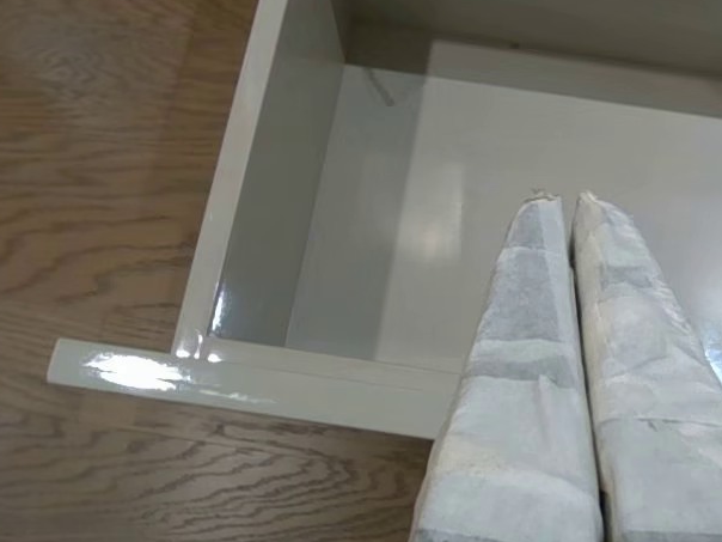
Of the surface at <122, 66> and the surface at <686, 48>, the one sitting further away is the surface at <122, 66>.
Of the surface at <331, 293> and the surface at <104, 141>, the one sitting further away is the surface at <104, 141>.
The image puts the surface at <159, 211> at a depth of 103.4 centimeters.
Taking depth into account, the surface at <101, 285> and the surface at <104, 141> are 19.2 centimeters apart.
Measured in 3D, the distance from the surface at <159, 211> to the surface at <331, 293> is 53.3 centimeters.
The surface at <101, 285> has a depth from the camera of 101.6 centimeters.
